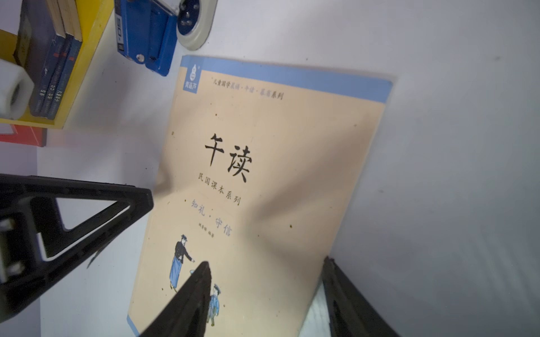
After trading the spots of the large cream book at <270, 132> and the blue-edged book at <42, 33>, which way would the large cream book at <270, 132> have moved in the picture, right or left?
left
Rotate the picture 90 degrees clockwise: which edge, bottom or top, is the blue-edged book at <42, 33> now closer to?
top
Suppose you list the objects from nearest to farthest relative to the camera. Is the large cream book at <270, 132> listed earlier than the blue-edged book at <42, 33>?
yes
